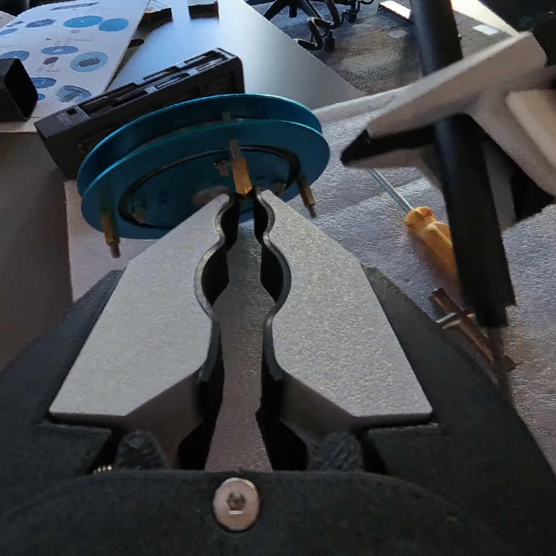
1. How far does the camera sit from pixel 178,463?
17.2 cm
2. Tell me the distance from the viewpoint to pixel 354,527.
5.3 cm
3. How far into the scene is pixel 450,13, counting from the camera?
15.8 cm
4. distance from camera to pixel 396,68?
171.8 cm
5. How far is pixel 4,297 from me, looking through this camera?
22.3 cm
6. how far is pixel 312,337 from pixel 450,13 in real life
16.0 cm
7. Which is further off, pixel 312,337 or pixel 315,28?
pixel 315,28
